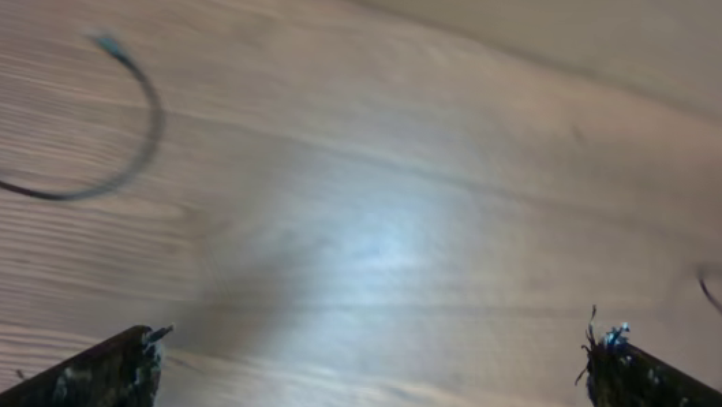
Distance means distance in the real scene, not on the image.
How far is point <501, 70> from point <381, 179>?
7.7 inches
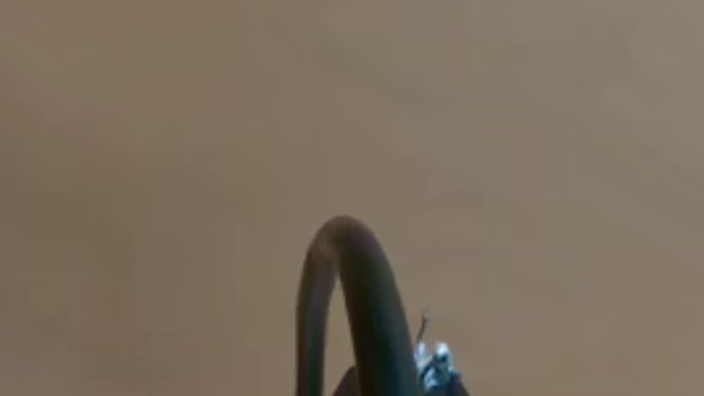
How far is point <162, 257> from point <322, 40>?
5.4 inches
